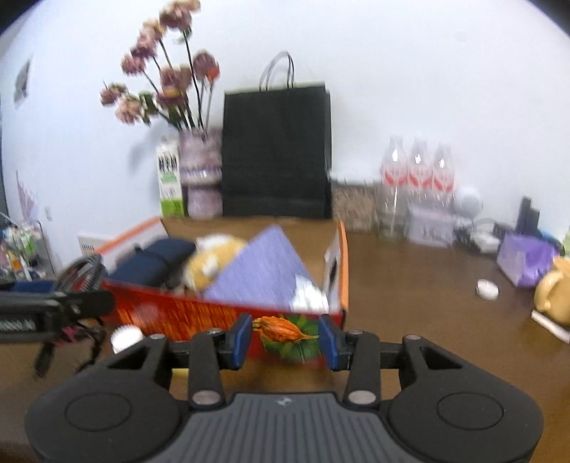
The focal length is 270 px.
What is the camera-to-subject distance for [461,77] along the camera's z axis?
44.2 cm

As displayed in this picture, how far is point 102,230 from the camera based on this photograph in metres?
1.006

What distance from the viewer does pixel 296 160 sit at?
0.557 metres

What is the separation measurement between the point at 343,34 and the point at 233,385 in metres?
0.760

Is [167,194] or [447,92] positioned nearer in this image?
[447,92]

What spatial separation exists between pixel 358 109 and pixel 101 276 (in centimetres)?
64.2

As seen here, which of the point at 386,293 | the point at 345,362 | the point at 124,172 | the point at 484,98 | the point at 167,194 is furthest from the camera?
the point at 124,172

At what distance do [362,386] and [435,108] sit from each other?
0.695m

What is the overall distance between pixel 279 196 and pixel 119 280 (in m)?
0.417

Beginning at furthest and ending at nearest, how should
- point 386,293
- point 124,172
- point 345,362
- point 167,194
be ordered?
point 124,172, point 167,194, point 386,293, point 345,362

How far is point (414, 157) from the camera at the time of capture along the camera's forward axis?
0.554 meters

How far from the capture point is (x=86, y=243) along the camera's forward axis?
1.070 metres

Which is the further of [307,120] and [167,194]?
[167,194]

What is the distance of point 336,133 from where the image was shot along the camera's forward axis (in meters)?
0.610

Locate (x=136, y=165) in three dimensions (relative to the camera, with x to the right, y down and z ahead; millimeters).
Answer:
(-543, -333, 813)

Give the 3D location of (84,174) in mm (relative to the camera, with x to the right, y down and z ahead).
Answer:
(-930, -379, 913)

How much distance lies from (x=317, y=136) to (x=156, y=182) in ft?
1.954

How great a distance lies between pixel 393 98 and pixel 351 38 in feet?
0.636

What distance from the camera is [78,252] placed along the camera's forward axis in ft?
3.746

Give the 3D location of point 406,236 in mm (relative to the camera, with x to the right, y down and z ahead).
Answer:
(262, -44, 536)

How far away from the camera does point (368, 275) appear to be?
402mm

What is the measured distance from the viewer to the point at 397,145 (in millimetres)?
545

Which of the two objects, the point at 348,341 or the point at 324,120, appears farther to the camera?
the point at 324,120
